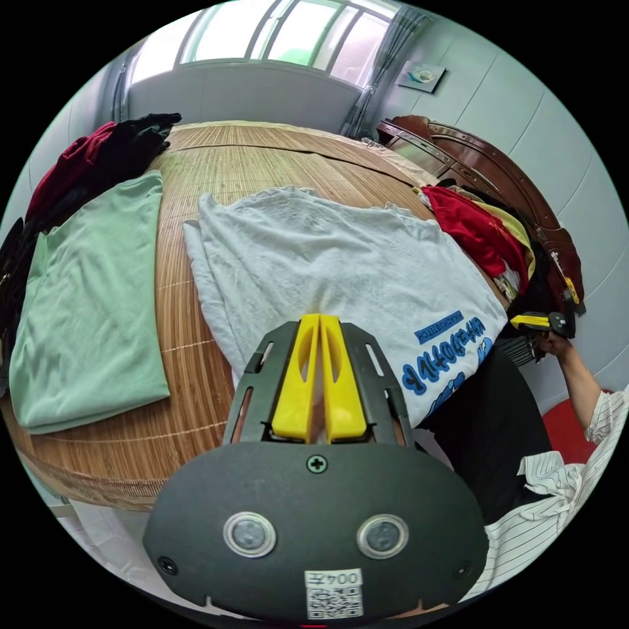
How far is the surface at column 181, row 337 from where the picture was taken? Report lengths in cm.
15.9 centimetres
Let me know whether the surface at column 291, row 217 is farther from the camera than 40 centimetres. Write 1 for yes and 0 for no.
0
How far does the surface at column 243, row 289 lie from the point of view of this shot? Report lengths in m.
0.180 metres
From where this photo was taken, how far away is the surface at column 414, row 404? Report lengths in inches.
7.1 inches
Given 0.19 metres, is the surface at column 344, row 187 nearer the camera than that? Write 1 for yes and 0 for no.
0
